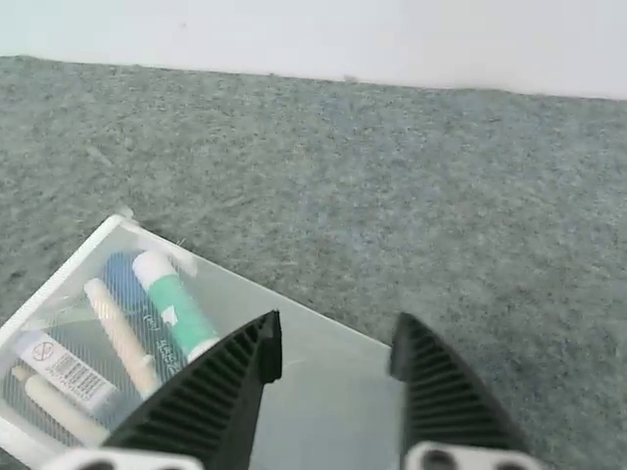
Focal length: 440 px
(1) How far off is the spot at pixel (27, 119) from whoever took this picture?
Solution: 36.3 cm
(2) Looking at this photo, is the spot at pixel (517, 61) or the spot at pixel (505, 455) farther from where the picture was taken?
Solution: the spot at pixel (517, 61)
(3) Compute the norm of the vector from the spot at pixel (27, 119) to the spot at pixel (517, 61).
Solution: 40.8 cm
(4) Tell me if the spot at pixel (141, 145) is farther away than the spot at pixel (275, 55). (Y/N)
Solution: N
